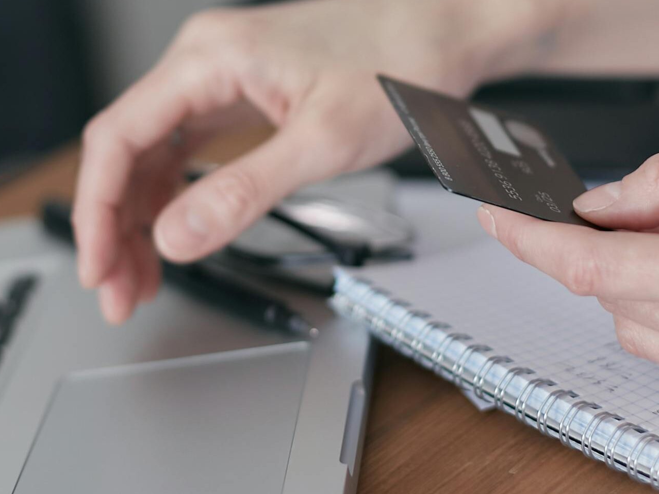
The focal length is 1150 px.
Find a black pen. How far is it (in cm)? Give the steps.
Position in the image: (202, 282)
Opposite edges: (43, 213), (315, 332)
Apparent size = √((315 - 43)² + (332 - 213)²) = 297 px
Physical size ≈ 11.8 cm
Depth = focal length · physical size / apparent size = 1150 · 11.8 / 297 = 45.7 cm
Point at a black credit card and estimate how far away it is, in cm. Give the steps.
Position in the image: (488, 153)
Opposite edges: (379, 80), (597, 227)
Apparent size = √((597 - 379)² + (227 - 80)²) = 263 px
Physical size ≈ 8.4 cm
Depth = focal length · physical size / apparent size = 1150 · 8.4 / 263 = 36.7 cm
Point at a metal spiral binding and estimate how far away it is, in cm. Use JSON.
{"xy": [500, 391], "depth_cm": 36.1}
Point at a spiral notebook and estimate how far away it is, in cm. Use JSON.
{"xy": [571, 369], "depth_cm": 36.5}
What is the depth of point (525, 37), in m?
0.52
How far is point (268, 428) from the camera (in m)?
0.37
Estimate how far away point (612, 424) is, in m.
0.34
